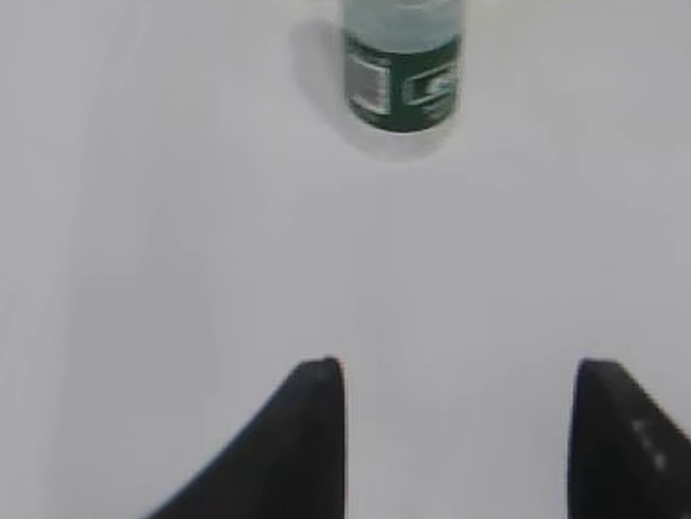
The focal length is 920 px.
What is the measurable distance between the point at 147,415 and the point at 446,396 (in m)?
0.123

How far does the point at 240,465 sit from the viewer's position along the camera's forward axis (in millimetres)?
93

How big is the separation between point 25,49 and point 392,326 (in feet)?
0.897

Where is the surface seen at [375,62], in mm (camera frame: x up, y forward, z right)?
(90, 419, 13)

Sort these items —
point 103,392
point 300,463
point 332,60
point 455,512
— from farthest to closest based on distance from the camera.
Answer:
point 332,60 > point 103,392 > point 455,512 > point 300,463

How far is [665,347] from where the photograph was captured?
402 millimetres

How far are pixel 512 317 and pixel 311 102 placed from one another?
169 millimetres

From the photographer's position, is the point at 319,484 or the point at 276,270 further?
the point at 276,270

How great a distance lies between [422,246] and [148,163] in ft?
0.480

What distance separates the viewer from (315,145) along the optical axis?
48.0 cm

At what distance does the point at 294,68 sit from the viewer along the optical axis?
516 millimetres

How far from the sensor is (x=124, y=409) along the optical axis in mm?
396

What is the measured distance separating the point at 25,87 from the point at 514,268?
0.920 ft

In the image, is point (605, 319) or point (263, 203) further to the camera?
point (263, 203)

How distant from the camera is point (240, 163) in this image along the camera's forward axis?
47.3 centimetres

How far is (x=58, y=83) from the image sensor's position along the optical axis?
51.2 cm

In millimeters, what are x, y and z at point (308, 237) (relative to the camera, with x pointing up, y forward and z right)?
(11, 445, -18)

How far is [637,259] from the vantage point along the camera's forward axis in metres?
0.429

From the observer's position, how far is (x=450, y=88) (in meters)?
0.445

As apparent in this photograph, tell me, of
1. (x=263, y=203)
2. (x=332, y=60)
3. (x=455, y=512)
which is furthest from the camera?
(x=332, y=60)

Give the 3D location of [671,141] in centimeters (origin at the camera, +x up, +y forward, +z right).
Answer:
(6.2, 47.4, 17.3)

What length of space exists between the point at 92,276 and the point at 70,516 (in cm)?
11.1

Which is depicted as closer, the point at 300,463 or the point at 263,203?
the point at 300,463
